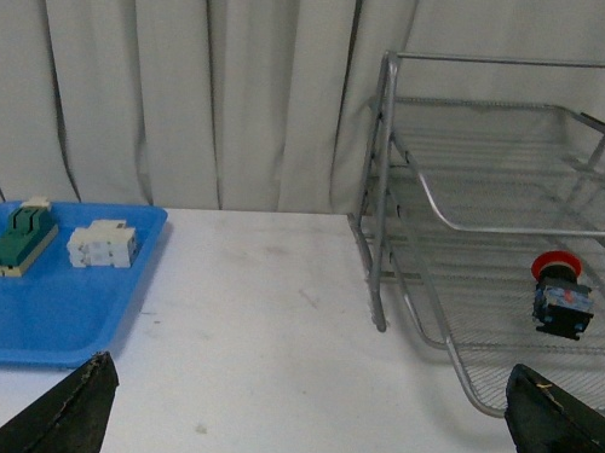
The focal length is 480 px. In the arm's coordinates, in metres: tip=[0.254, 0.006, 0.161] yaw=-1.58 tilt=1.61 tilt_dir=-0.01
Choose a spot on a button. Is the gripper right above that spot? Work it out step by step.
Button: pixel (563, 296)
Spot straight below the gripper: below the picture
Gap right in the picture ~ 0.232 m
Gap up in the picture ~ 0.236 m
Picture right, in the arm's axes = (cos(yaw), sin(yaw)) = (cos(-1.58), sin(-1.58)) = (-0.009, -1.000)
Picture up, in the arm's axes = (-sin(yaw), cos(yaw)) = (1.000, -0.009)
Move = gap right * picture right + gap up * picture up = 0.232 * (-0.009, -1.000) + 0.236 * (1.000, -0.009) = (0.234, -0.234) m
Target = tip + move = (0.254, 0.006) + (0.234, -0.234) = (0.488, -0.228) m
Distance to move = sqrt(0.234**2 + (-0.234)**2) = 0.331 m
Lined up (within 0.02 m)? 0.331 >= 0.02, so no
